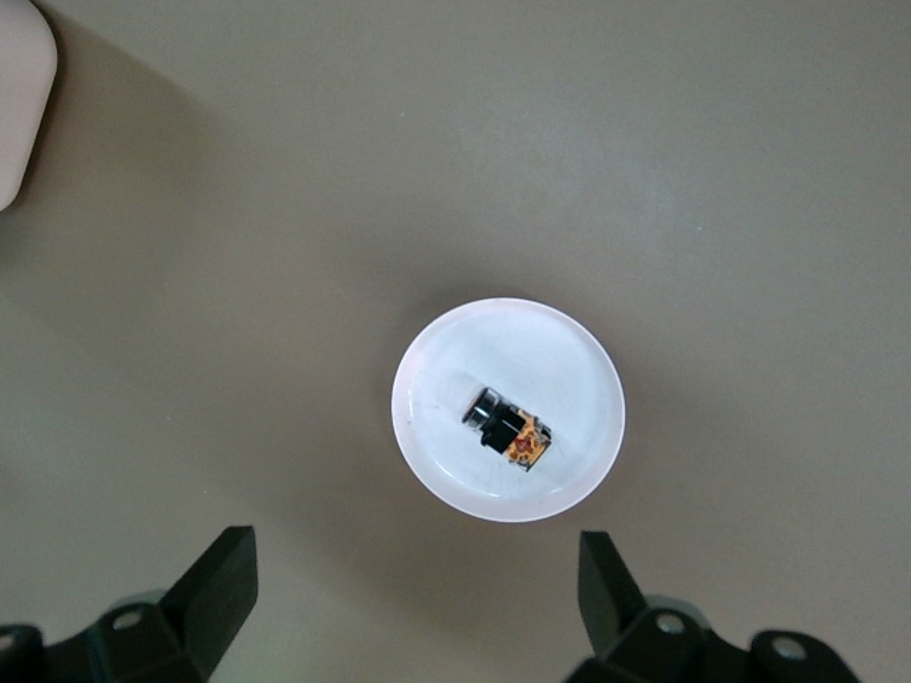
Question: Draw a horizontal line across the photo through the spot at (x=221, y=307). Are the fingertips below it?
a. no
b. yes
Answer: b.

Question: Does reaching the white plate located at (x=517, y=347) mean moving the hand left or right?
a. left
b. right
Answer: b.

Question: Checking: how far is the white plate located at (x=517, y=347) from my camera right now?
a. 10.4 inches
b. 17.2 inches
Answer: b.

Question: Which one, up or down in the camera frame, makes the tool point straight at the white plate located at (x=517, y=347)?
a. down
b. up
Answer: b.

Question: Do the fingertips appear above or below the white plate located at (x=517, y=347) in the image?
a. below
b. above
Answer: a.

